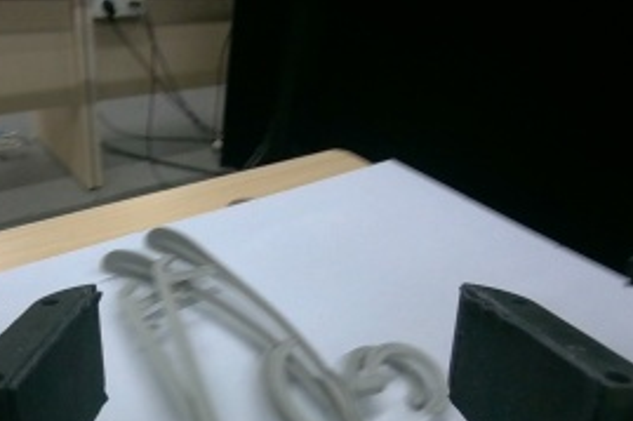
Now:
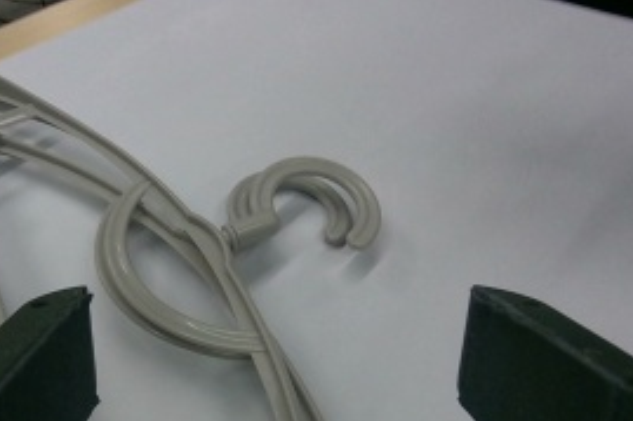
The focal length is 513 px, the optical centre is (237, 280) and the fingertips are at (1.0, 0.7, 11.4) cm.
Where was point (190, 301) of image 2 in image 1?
out of view
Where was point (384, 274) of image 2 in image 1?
out of view
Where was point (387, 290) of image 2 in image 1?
out of view
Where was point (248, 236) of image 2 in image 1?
[364, 390]
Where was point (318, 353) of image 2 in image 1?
out of view
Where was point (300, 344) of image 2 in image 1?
out of view
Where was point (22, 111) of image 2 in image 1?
[206, 268]
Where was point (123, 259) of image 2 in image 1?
[282, 388]
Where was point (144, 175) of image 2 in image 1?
[293, 333]
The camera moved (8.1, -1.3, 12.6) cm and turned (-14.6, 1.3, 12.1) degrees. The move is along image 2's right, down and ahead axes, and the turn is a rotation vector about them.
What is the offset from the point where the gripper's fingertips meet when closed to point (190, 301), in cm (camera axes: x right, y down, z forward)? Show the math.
In image 1: out of view, so can't triangulate
Depth by eye ≈ 24.8 cm
Right of the camera = (x - centre x) · depth / focal length = (190 - 237) · 24.8 / 513 = -2.3 cm
Down from the camera = (y - centre y) · depth / focal length = (301 - 280) · 24.8 / 513 = 1.0 cm
Offset = (right, down, depth) - fingertips = (-2.3, 1.0, 24.8) - (1.0, 0.7, 11.4) = (-3.3, 0.3, 13.4) cm
Between the fingers? no
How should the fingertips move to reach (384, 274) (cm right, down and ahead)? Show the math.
In image 1: out of view, so can't triangulate
Depth by eye ≈ 25.8 cm
Right of the camera = (x - centre x) · depth / focal length = (384 - 237) · 25.8 / 513 = 7.4 cm
Down from the camera = (y - centre y) · depth / focal length = (274 - 280) · 25.8 / 513 = -0.3 cm
Offset = (right, down, depth) - fingertips = (7.4, -0.3, 25.8) - (1.0, 0.7, 11.4) = (6.4, -1.0, 14.4) cm
Between the fingers? no
